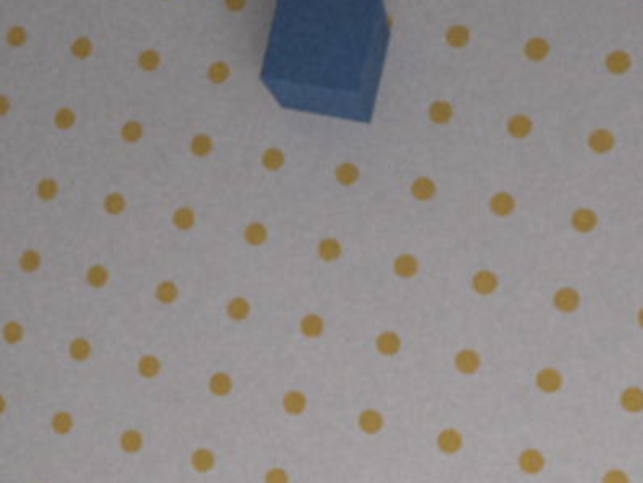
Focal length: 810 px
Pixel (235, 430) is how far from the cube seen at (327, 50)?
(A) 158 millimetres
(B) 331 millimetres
A
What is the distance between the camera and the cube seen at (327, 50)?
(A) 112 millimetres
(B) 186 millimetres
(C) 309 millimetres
C
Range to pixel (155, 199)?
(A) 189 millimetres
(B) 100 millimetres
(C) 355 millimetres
C
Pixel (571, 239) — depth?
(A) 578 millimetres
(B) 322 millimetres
B
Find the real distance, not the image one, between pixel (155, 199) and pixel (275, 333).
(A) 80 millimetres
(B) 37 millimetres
A
